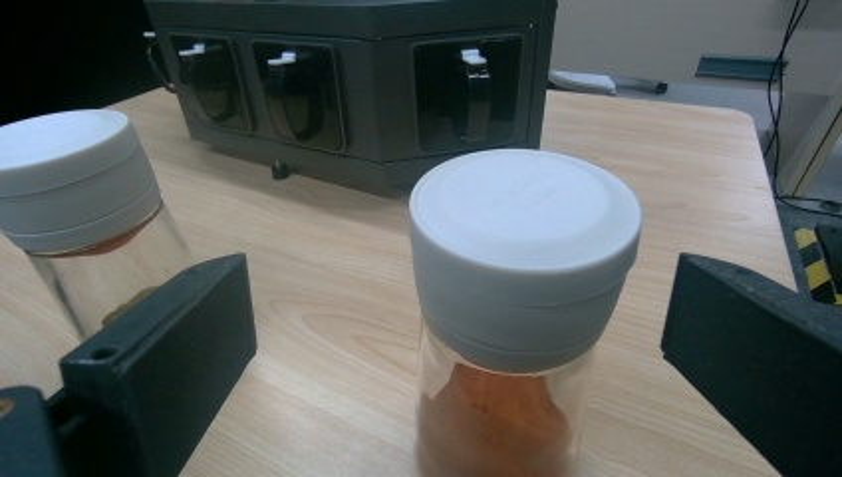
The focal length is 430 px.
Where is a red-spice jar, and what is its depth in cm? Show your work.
Location: (525, 233)
Edges: (423, 313), (610, 313)
Size in the image = 610 - 423 = 187 px
Real size ~ 4.9 cm
Distance = focal length * real size / size in the image = 430 * 4.9 / 187 = 11.3 cm
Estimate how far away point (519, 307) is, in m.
0.10
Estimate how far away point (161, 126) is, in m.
0.58
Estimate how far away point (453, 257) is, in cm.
10.2
